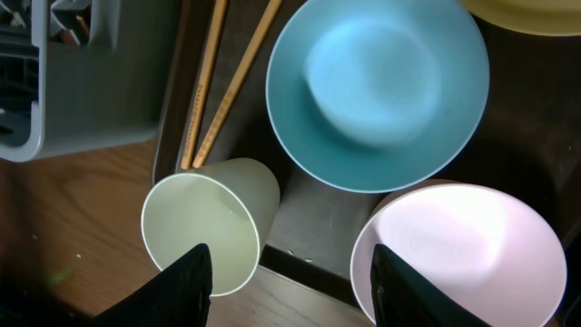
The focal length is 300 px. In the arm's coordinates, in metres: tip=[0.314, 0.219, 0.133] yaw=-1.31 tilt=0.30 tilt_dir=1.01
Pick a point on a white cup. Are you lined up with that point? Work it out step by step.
White cup: pixel (211, 205)
Going straight down, the gripper lands at: (319, 187)
Offset right in the picture ≈ -0.088 m
Offset up in the picture ≈ -0.029 m
Picture right, in the arm's axes = (cos(yaw), sin(yaw)) = (cos(-1.31), sin(-1.31)) = (0.258, -0.966)
Picture up, in the arm's axes = (-sin(yaw), cos(yaw)) = (0.966, 0.258)
Move = offset right * picture right + offset up * picture up = -0.088 * (0.258, -0.966) + (-0.029) * (0.966, 0.258) = (-0.051, 0.078) m
Target = tip + move = (0.314, 0.219) + (-0.051, 0.078) = (0.263, 0.297) m
Distance to move = sqrt((-0.051)^2 + 0.078^2) = 0.093 m
Lined up (within 0.02 m)? 0.093 >= 0.02, so no
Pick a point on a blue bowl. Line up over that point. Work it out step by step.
Blue bowl: pixel (378, 73)
Going straight down, the gripper lands at: (319, 187)
Offset right in the picture ≈ 0.035 m
Offset up in the picture ≈ 0.071 m
Picture right, in the arm's axes = (cos(yaw), sin(yaw)) = (cos(-1.31), sin(-1.31)) = (0.258, -0.966)
Picture up, in the arm's axes = (-sin(yaw), cos(yaw)) = (0.966, 0.258)
Move = offset right * picture right + offset up * picture up = 0.035 * (0.258, -0.966) + 0.071 * (0.966, 0.258) = (0.078, -0.015) m
Target = tip + move = (0.314, 0.219) + (0.078, -0.015) = (0.392, 0.204) m
Distance to move = sqrt(0.078^2 + (-0.015)^2) = 0.079 m
Lined up already (within 0.02 m)? 0.079 >= 0.02, so no
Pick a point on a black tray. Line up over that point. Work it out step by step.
Black tray: pixel (519, 157)
Going straight down, the gripper lands at: (319, 187)
Offset right in the picture ≈ 0.131 m
Offset up in the picture ≈ 0.015 m
Picture right, in the arm's axes = (cos(yaw), sin(yaw)) = (cos(-1.31), sin(-1.31)) = (0.258, -0.966)
Picture up, in the arm's axes = (-sin(yaw), cos(yaw)) = (0.966, 0.258)
Move = offset right * picture right + offset up * picture up = 0.131 * (0.258, -0.966) + 0.015 * (0.966, 0.258) = (0.048, -0.123) m
Target = tip + move = (0.314, 0.219) + (0.048, -0.123) = (0.362, 0.096) m
Distance to move = sqrt(0.048^2 + (-0.123)^2) = 0.132 m
Lined up already (within 0.02 m)? 0.132 >= 0.02, so no
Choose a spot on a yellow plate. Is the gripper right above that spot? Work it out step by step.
Yellow plate: pixel (541, 17)
Going straight down, the gripper lands at: (319, 187)
Offset right in the picture ≈ 0.126 m
Offset up in the picture ≈ 0.101 m
Picture right, in the arm's axes = (cos(yaw), sin(yaw)) = (cos(-1.31), sin(-1.31)) = (0.258, -0.966)
Picture up, in the arm's axes = (-sin(yaw), cos(yaw)) = (0.966, 0.258)
Move = offset right * picture right + offset up * picture up = 0.126 * (0.258, -0.966) + 0.101 * (0.966, 0.258) = (0.130, -0.096) m
Target = tip + move = (0.314, 0.219) + (0.130, -0.096) = (0.444, 0.123) m
Distance to move = sqrt(0.130^2 + (-0.096)^2) = 0.162 m
Lined up (within 0.02 m)? 0.162 >= 0.02, so no
